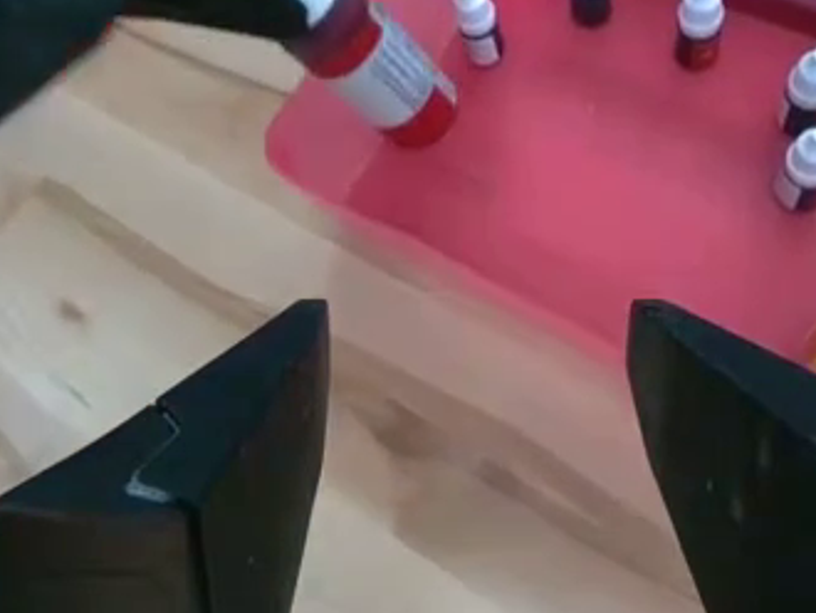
**Tell me the distance between the camera and the pink tray at x=621, y=186.
A) 173 mm
B) 44 mm
C) 345 mm
D) 87 mm**
C) 345 mm

**State the lateral offset of the pink tray at x=621, y=186 with respect to the gripper tips.
A) left by 76 mm
B) right by 76 mm**
B) right by 76 mm

